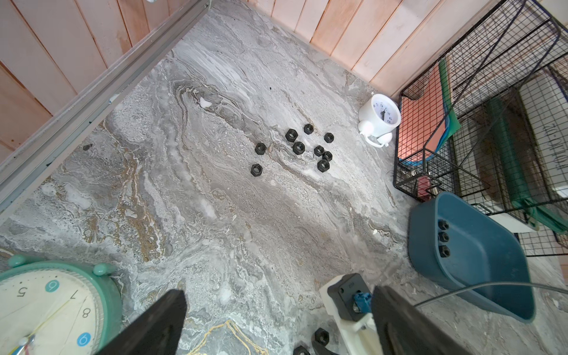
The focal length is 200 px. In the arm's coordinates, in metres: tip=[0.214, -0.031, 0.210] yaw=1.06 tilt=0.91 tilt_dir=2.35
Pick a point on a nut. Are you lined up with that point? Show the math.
Nut: at (290, 135)
Where the gripper would land if lowered vertically: (230, 278)
Error right in the image ≈ 0.095 m
Error up in the image ≈ 0.236 m
Image right, in the arm's axes = (cos(yaw), sin(yaw)) = (cos(1.06), sin(1.06)) = (0.489, 0.872)
Image up, in the arm's axes = (-sin(yaw), cos(yaw)) = (-0.872, 0.489)
Move = error right × image right + error up × image up = 0.095 × (0.489, 0.872) + 0.236 × (-0.872, 0.489) = (-0.159, 0.198) m
Goal = tip + move = (0.214, -0.031) + (-0.159, 0.198) = (0.055, 0.167) m
Distance to move = √((-0.159)² + 0.198²) = 0.254 m
Lined up (within 0.02 m)? 0.254 ≥ 0.02, so no
